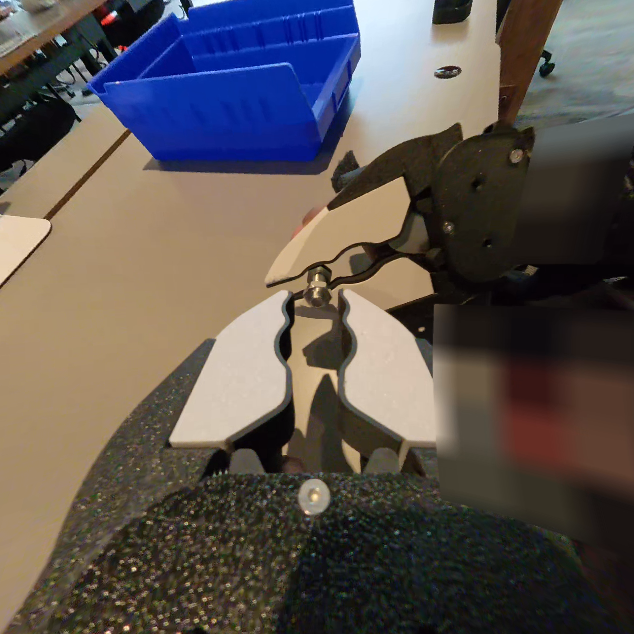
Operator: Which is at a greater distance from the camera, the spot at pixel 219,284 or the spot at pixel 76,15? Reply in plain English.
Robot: I'd go with the spot at pixel 76,15.
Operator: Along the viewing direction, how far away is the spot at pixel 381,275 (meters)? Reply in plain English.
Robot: The depth is 0.149m.
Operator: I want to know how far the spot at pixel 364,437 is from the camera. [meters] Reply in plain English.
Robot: Approximately 0.070m.
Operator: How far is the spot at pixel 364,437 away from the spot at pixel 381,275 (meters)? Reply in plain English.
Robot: Close to 0.100m.
